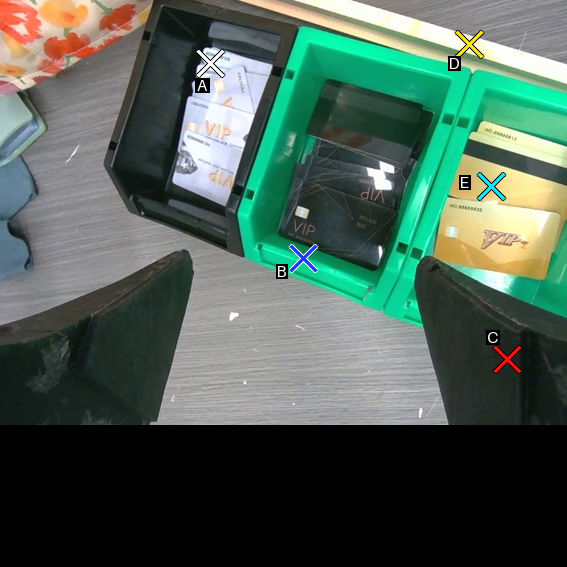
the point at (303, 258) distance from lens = 29.9 cm
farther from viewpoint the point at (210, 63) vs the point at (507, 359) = The point at (210, 63)
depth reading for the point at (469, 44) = 26.9 cm
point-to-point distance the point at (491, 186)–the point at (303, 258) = 15.9 cm
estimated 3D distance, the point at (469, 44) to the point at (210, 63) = 21.9 cm
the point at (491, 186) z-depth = 29.2 cm
